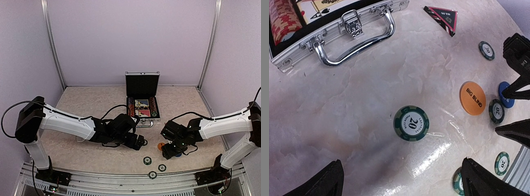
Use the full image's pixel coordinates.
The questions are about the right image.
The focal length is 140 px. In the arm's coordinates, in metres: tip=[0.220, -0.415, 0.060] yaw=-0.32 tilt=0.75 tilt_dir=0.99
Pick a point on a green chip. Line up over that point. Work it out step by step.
Green chip: at (411, 123)
Where the gripper would land: (389, 158)
Gap right in the image ≈ 0.024 m
Gap up in the image ≈ 0.039 m
Image right, in the arm's axes = (cos(yaw), sin(yaw)) = (cos(-0.32), sin(-0.32)) = (0.949, -0.315)
Image up, in the arm's axes = (-sin(yaw), cos(yaw)) = (0.315, 0.949)
Move = gap right × image right + gap up × image up = 0.024 × (0.949, -0.315) + 0.039 × (0.315, 0.949) = (0.035, 0.029) m
Goal = tip + move = (0.220, -0.415) + (0.035, 0.029) = (0.255, -0.386) m
Distance to move = √(0.035² + 0.029²) = 0.045 m
Lined up before moving (within 0.02 m)? 0.045 ≥ 0.02, so no
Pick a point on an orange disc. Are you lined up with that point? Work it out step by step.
Orange disc: at (472, 98)
Where the gripper would land: (389, 158)
Gap right in the image ≈ 0.116 m
Gap up in the image ≈ 0.070 m
Image right, in the arm's axes = (cos(yaw), sin(yaw)) = (cos(-0.32), sin(-0.32)) = (0.949, -0.315)
Image up, in the arm's axes = (-sin(yaw), cos(yaw)) = (0.315, 0.949)
Move = gap right × image right + gap up × image up = 0.116 × (0.949, -0.315) + 0.070 × (0.315, 0.949) = (0.132, 0.030) m
Goal = tip + move = (0.220, -0.415) + (0.132, 0.030) = (0.352, -0.385) m
Distance to move = √(0.132² + 0.030²) = 0.135 m
Lined up (within 0.02 m)? 0.135 ≥ 0.02, so no
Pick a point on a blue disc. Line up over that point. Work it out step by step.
Blue disc: at (504, 99)
Where the gripper would land: (389, 158)
Gap right in the image ≈ 0.192 m
Gap up in the image ≈ 0.071 m
Image right, in the arm's axes = (cos(yaw), sin(yaw)) = (cos(-0.32), sin(-0.32)) = (0.949, -0.315)
Image up, in the arm's axes = (-sin(yaw), cos(yaw)) = (0.315, 0.949)
Move = gap right × image right + gap up × image up = 0.192 × (0.949, -0.315) + 0.071 × (0.315, 0.949) = (0.205, 0.007) m
Goal = tip + move = (0.220, -0.415) + (0.205, 0.007) = (0.425, -0.408) m
Distance to move = √(0.205² + 0.007²) = 0.205 m
Lined up before moving (within 0.02 m)? 0.205 ≥ 0.02, so no
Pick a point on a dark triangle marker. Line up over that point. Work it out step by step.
Dark triangle marker: at (442, 17)
Where the gripper would land: (389, 158)
Gap right in the image ≈ 0.083 m
Gap up in the image ≈ 0.204 m
Image right, in the arm's axes = (cos(yaw), sin(yaw)) = (cos(-0.32), sin(-0.32)) = (0.949, -0.315)
Image up, in the arm's axes = (-sin(yaw), cos(yaw)) = (0.315, 0.949)
Move = gap right × image right + gap up × image up = 0.083 × (0.949, -0.315) + 0.204 × (0.315, 0.949) = (0.143, 0.167) m
Goal = tip + move = (0.220, -0.415) + (0.143, 0.167) = (0.363, -0.248) m
Distance to move = √(0.143² + 0.167²) = 0.220 m
Lined up before moving (within 0.02 m)? 0.220 ≥ 0.02, so no
